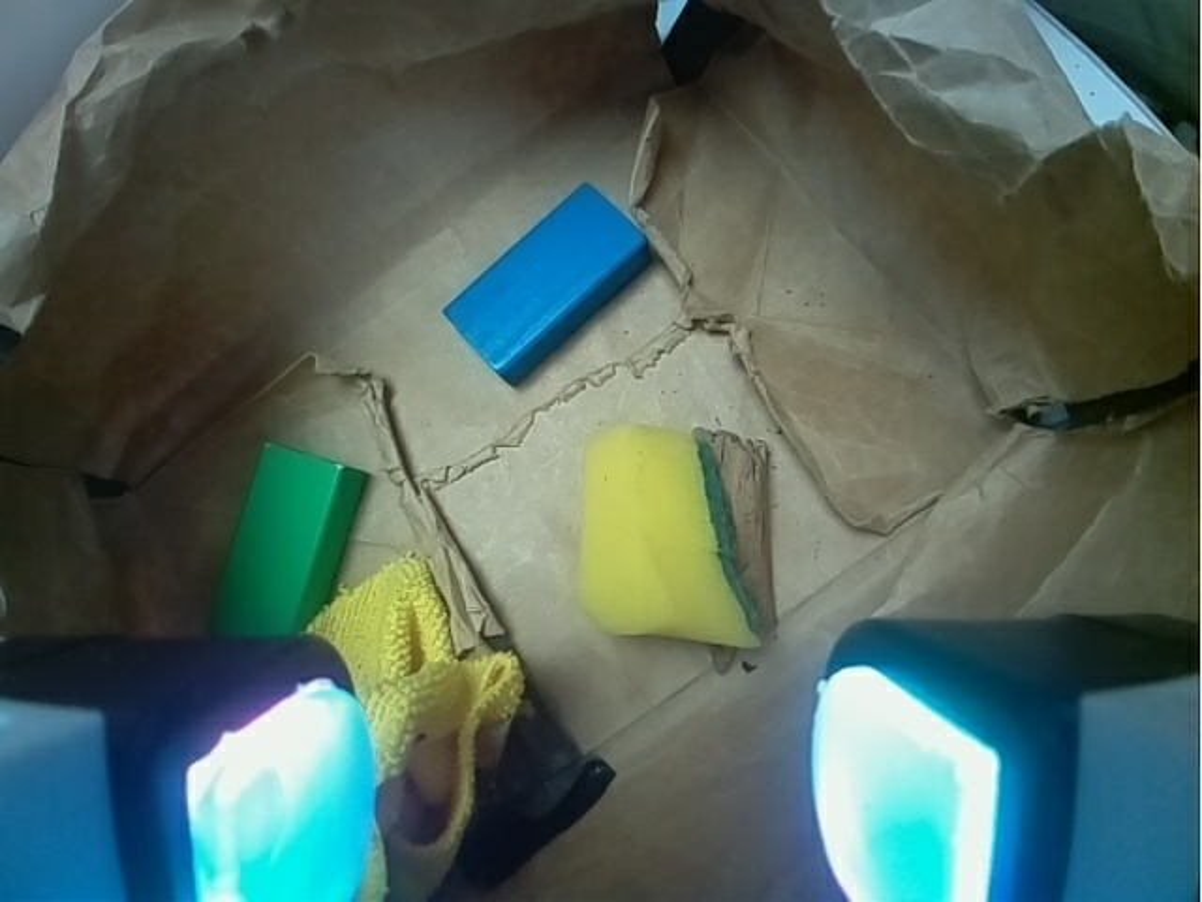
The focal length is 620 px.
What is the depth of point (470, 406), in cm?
19.9
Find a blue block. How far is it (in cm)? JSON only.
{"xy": [577, 258], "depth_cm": 18.7}
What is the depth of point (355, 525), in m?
0.19
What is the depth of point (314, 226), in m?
0.19
